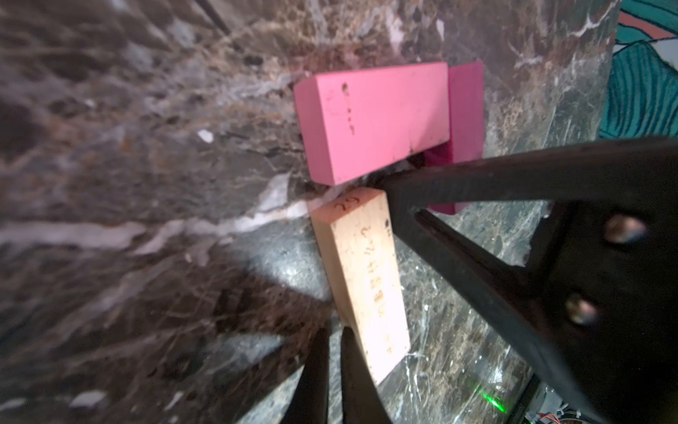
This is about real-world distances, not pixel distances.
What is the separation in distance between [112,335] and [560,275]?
12.4 cm

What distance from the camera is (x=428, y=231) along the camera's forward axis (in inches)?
3.35

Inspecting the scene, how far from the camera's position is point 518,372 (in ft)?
0.94

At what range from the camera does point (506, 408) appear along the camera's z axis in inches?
11.13

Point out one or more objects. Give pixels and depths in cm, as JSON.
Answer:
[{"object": "tan block", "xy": [362, 279], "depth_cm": 8.5}]

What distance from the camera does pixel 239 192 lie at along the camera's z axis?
7.0 cm

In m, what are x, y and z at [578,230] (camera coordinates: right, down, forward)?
(0.069, 0.007, 0.067)

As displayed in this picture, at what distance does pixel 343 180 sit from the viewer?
0.237 ft

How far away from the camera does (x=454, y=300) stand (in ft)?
0.53

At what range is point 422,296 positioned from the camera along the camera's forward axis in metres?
0.14

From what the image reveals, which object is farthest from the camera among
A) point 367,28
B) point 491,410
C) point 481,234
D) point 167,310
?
point 491,410

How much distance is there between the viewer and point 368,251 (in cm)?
8.5

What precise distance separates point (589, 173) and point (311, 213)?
7.4cm

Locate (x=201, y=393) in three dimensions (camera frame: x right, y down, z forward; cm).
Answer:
(-4.1, 5.5, 7.4)

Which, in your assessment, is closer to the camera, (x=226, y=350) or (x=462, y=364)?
(x=226, y=350)

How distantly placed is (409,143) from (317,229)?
1.72 inches

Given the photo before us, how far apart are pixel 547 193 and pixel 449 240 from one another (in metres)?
0.03

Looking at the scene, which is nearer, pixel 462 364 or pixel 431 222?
pixel 431 222
